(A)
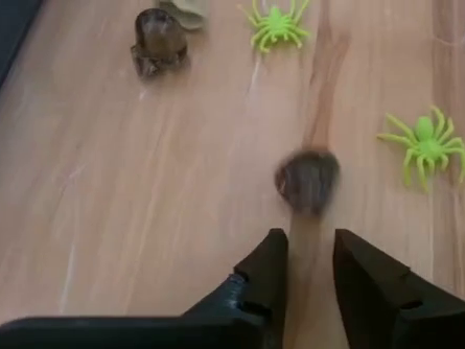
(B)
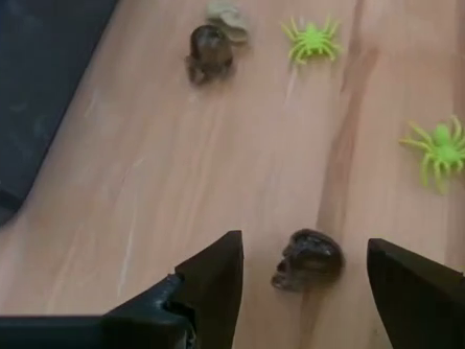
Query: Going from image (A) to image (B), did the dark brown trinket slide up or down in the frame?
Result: Down.
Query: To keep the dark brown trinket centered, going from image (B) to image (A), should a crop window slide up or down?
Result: Up.
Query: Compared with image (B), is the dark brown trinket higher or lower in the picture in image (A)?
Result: Higher.
